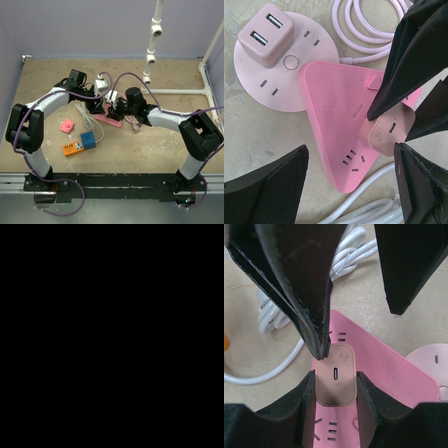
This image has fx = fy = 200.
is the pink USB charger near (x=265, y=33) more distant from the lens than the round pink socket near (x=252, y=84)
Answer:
No
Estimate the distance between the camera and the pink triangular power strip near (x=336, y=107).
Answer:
18.8 cm
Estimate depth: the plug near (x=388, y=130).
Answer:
14.9 cm
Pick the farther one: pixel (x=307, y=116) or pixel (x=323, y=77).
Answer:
Pixel (x=307, y=116)
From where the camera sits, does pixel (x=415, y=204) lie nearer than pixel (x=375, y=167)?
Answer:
Yes
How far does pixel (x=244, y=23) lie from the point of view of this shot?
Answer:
25.1 cm
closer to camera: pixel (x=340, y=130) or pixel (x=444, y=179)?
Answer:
Pixel (x=444, y=179)
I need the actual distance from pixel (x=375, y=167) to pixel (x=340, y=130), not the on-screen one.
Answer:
8.0 cm
